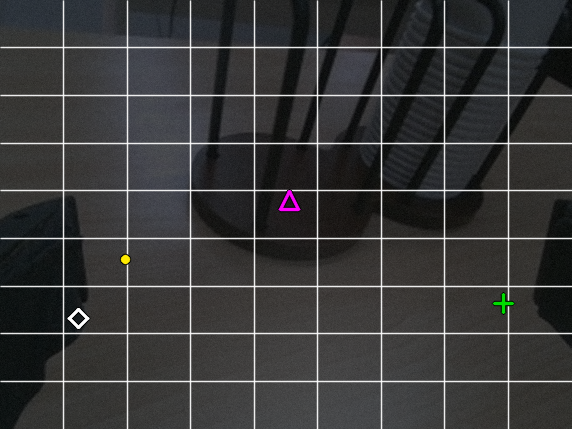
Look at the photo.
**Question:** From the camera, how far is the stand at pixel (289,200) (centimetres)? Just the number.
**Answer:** 25.6

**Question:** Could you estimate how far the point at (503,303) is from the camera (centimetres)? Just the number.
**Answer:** 25.1

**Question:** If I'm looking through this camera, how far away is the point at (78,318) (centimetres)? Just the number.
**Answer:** 8.5

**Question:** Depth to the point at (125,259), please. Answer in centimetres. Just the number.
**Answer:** 21.0

